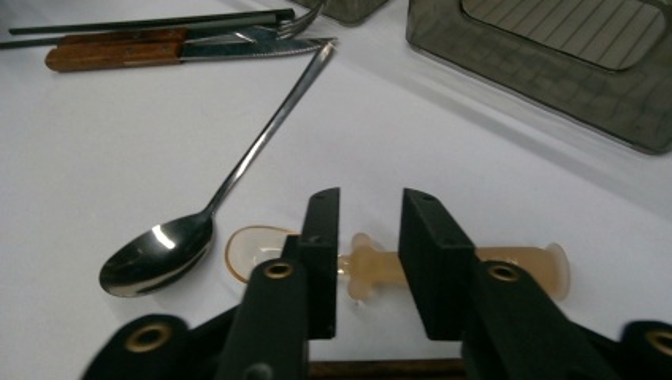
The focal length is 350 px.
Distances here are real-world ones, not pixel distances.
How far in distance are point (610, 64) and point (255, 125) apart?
180 millimetres

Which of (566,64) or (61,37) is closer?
(566,64)

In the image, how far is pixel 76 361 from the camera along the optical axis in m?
0.137

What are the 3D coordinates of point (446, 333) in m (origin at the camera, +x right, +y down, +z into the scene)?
(0.024, 0.032, 0.076)

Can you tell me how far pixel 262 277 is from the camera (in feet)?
0.224

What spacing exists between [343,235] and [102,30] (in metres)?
0.260

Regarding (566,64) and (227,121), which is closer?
(566,64)

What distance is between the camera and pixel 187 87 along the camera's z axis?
0.222 meters

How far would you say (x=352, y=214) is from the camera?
15.9cm

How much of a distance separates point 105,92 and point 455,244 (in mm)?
252

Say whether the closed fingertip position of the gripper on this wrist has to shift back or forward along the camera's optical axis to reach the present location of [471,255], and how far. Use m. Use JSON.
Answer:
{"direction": "back", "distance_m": 0.041}

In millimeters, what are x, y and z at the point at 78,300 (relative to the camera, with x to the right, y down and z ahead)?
(-114, 49, 151)

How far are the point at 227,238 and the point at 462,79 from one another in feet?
0.511

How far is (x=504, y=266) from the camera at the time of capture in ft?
0.232

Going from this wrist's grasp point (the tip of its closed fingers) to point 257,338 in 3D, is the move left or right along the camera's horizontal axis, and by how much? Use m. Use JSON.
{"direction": "left", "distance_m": 0.021}

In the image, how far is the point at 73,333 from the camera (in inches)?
5.64

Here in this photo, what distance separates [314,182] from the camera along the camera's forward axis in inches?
6.72

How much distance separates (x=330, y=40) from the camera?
0.227 m

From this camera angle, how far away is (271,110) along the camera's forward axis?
0.202 metres

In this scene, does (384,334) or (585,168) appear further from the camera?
(585,168)

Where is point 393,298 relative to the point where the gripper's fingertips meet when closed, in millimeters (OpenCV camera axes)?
(14, 37, 25)

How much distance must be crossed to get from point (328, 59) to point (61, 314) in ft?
0.636

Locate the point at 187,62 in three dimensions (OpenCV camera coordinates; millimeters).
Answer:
(-102, -88, 237)

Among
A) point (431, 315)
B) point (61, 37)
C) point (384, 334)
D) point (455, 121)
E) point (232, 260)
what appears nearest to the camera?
point (431, 315)

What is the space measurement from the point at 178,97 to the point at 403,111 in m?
0.141

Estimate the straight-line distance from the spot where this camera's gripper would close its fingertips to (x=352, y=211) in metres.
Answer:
0.048

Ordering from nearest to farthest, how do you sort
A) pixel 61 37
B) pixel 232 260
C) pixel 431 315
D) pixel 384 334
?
1. pixel 431 315
2. pixel 384 334
3. pixel 232 260
4. pixel 61 37
